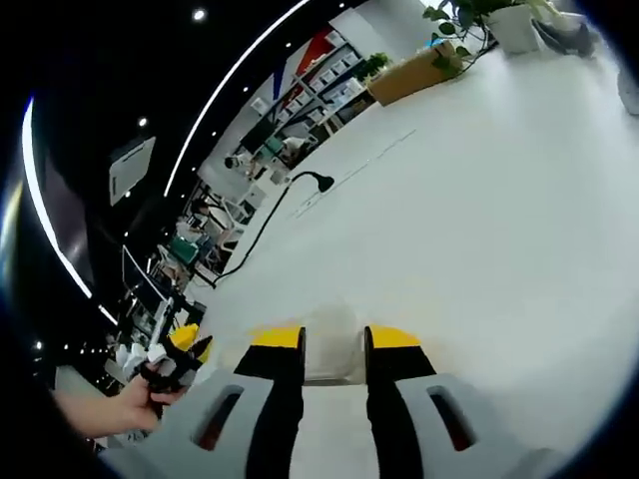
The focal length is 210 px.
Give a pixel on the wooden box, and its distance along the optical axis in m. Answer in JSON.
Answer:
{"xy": [414, 76], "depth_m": 0.437}

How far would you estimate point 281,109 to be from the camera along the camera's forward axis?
5.11 meters

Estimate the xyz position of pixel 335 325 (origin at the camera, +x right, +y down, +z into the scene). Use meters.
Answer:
(0.004, 0.082, 0.172)

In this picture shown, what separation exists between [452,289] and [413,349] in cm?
6.5

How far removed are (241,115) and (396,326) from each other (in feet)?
22.66

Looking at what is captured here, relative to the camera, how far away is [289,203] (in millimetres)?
594

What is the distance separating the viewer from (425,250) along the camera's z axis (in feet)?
0.52

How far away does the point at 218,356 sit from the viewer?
303 millimetres

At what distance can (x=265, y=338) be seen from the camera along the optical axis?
9.0 cm

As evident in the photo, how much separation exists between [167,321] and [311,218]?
571 millimetres

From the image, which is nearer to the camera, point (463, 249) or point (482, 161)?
point (463, 249)

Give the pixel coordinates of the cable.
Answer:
(263, 230)

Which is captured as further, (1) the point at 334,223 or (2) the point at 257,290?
(2) the point at 257,290

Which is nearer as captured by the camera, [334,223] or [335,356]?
[335,356]

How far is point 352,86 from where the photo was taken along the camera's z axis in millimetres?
2572

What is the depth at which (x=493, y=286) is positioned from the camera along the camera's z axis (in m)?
0.10

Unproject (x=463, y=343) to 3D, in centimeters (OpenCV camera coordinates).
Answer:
(7.7, 6.5, 9.3)

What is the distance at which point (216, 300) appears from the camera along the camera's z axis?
0.55 metres

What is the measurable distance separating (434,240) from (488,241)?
0.05m
